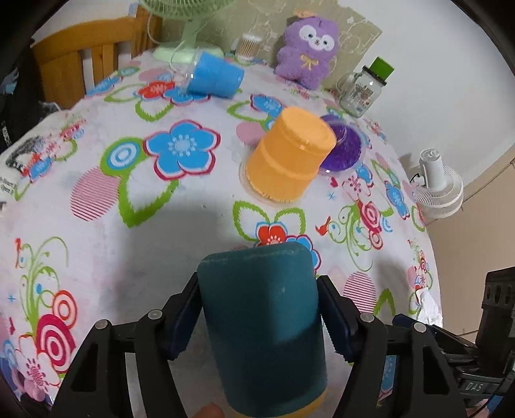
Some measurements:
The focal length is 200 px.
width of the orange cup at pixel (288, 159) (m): 0.06
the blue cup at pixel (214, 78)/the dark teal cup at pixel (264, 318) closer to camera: dark teal cup
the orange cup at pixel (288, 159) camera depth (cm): 15
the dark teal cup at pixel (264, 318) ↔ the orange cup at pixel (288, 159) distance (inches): 5
